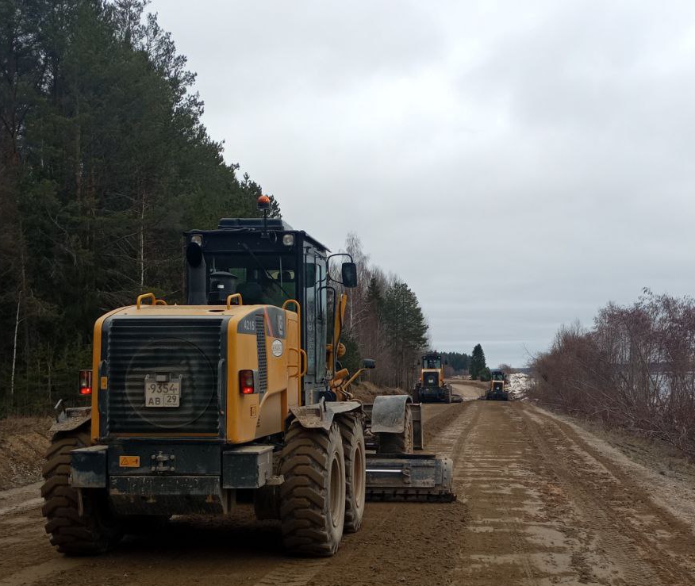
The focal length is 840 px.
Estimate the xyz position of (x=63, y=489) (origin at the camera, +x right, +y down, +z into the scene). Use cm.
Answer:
(-265, 184, 765)

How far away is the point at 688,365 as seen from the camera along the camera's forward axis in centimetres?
2753

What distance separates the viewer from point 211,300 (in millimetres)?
9185

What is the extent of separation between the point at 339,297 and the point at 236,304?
8.62 ft

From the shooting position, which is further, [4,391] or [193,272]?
[4,391]

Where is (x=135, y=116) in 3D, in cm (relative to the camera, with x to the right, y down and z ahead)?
(-669, -554, 2634)

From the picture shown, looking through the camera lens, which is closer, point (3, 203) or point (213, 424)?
point (213, 424)

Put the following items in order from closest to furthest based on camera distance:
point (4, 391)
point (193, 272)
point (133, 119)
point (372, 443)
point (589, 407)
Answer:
point (193, 272), point (372, 443), point (4, 391), point (133, 119), point (589, 407)

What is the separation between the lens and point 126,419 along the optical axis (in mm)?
7500

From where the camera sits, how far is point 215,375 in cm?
745

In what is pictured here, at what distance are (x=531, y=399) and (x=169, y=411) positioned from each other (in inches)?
2507

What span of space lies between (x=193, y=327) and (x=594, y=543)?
500 centimetres

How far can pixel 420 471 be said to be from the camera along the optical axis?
11.5 m

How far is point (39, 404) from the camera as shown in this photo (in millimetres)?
20899

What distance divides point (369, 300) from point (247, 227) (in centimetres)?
6245

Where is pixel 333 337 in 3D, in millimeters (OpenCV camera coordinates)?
(-183, 574, 10816)

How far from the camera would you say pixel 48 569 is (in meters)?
7.40

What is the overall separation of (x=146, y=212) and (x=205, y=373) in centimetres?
1943

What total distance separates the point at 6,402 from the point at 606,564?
1634 centimetres

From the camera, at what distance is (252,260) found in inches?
383

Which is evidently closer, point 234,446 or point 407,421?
point 234,446

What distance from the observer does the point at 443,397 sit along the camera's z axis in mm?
56500

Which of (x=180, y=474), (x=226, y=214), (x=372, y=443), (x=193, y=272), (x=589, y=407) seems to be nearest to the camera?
(x=180, y=474)
